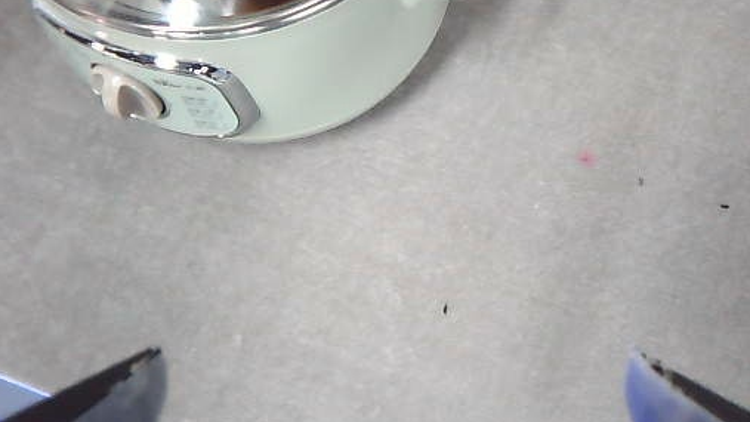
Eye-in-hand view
1. Which vertical direction in the image leads the gripper away from the knob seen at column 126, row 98?
Down
2. left or right: which way must the pot seen at column 277, row 61 be moved to line up with the gripper?
Right
3. Without touching the camera, which way should the knob be moved sideways so that it's centred horizontally in the frame?
Right
4. Is it true that advancing the gripper 7 inches would make its fingertips undershoot the knob? Yes or no?
Yes
